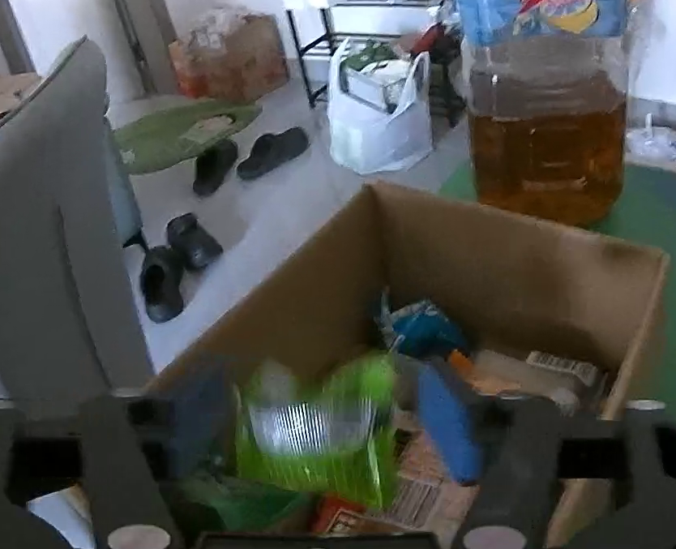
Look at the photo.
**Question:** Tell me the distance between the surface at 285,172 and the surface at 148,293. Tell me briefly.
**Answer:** approx 0.66 m

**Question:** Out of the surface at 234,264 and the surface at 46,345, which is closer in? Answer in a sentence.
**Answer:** The surface at 46,345 is nearer.

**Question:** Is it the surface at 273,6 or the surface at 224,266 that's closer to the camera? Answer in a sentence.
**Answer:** The surface at 224,266 is nearer.

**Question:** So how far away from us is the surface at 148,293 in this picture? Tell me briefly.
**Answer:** Estimated at 1.56 m.

